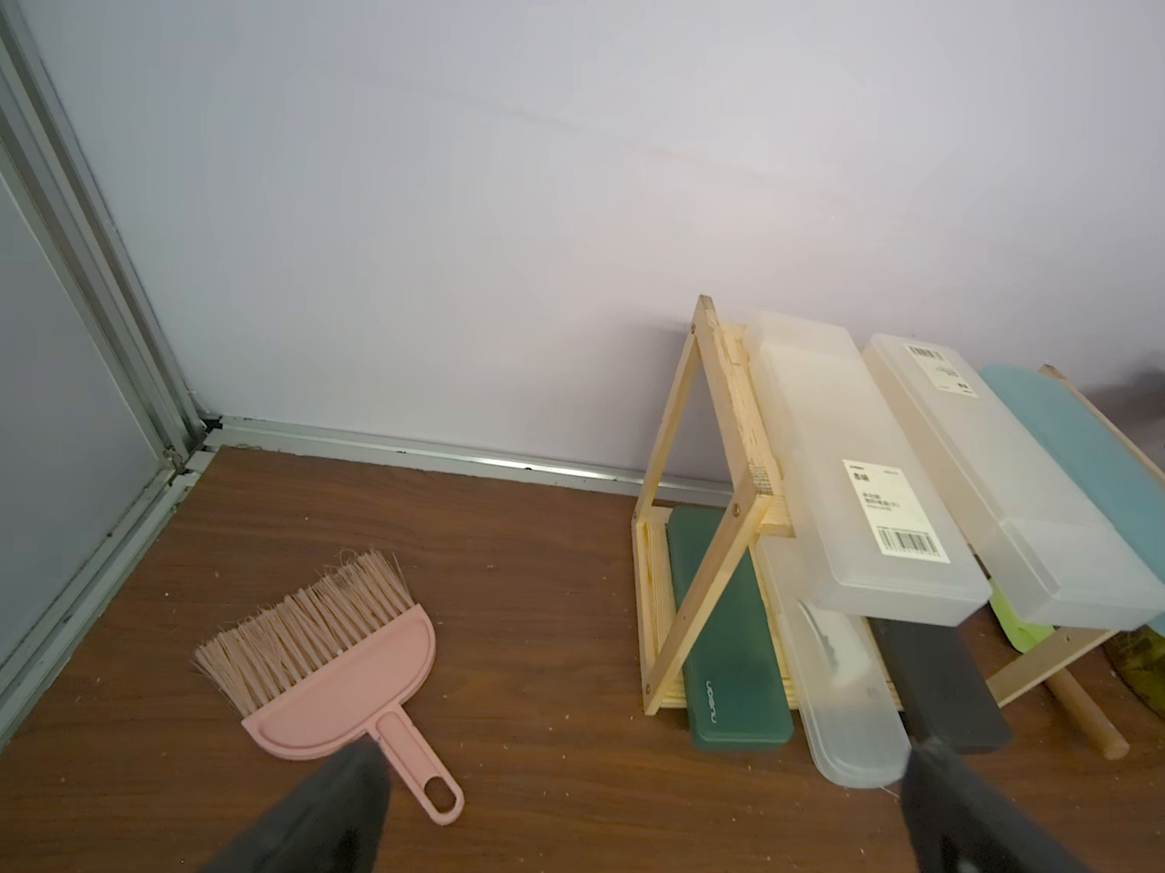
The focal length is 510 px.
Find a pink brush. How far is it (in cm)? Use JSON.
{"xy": [344, 682], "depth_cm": 35.1}
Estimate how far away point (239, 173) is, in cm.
37.3
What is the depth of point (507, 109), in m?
0.356
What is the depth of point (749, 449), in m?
0.254
